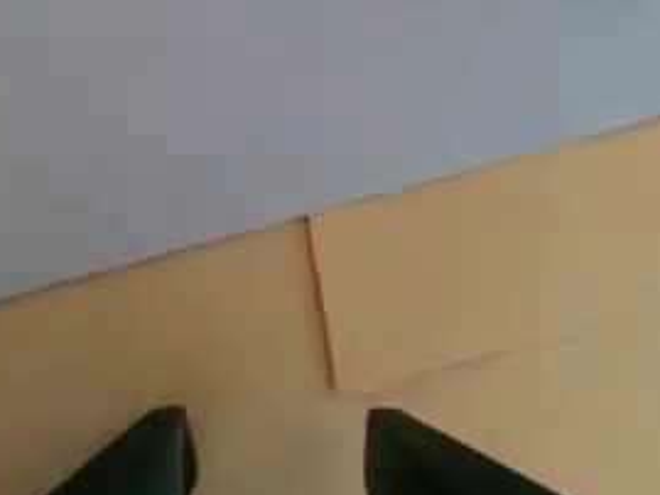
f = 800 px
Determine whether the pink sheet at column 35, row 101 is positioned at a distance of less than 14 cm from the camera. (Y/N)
Y.
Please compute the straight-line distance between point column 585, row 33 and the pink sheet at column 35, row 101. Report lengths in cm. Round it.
Approx. 9 cm.
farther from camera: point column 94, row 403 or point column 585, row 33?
Point column 585, row 33.
